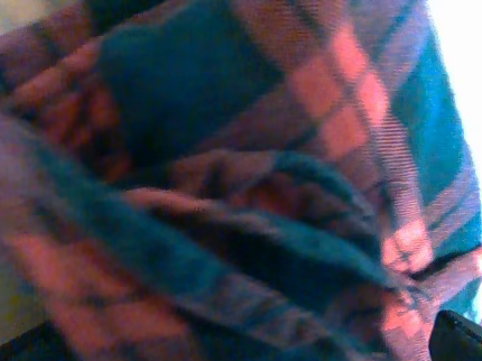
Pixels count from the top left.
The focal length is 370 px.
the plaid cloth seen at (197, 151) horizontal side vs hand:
left
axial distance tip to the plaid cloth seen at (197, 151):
0.6 in
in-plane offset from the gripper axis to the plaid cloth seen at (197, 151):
left: 0.5 in; up: 1.7 in
